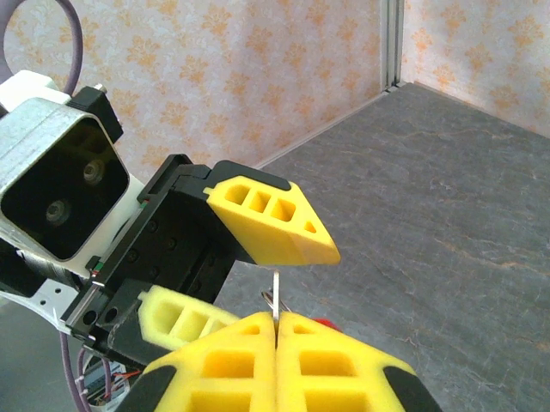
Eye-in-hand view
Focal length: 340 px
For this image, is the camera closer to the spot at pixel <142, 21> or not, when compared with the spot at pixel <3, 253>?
No
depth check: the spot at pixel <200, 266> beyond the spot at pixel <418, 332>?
No
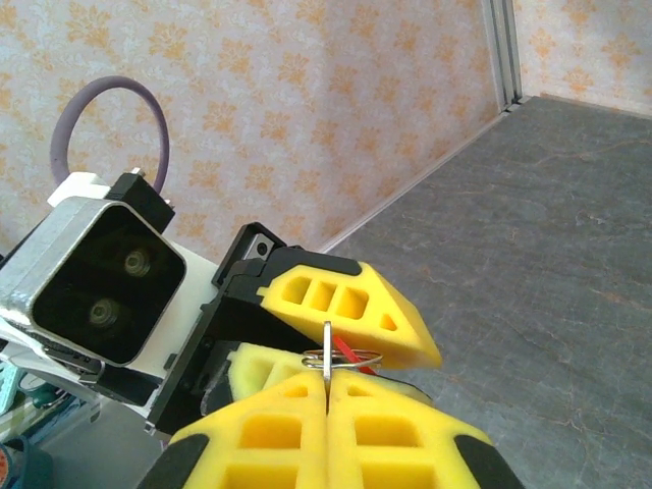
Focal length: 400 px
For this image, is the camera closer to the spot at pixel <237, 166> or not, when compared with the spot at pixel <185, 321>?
No
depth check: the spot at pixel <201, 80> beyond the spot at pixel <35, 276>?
Yes
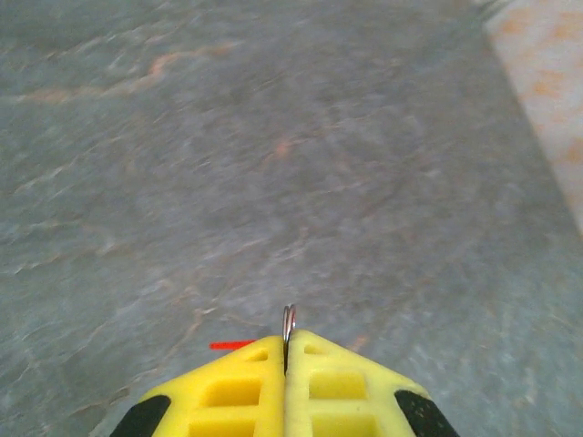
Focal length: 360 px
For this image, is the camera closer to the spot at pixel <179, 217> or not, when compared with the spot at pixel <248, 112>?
Yes
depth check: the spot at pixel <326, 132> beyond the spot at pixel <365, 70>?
No
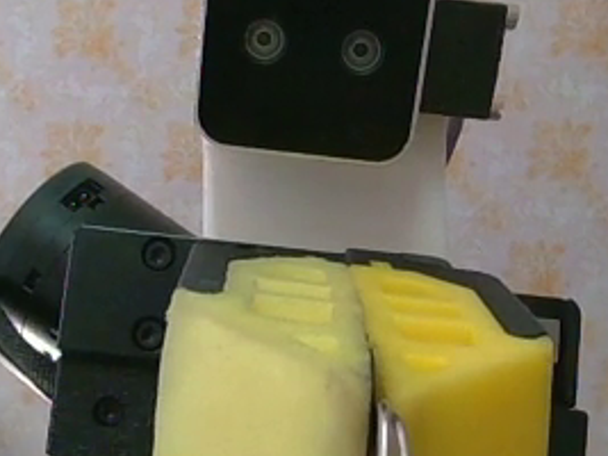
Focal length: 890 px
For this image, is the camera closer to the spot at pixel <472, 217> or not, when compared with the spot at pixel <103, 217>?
No
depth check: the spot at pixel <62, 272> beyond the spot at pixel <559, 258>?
No
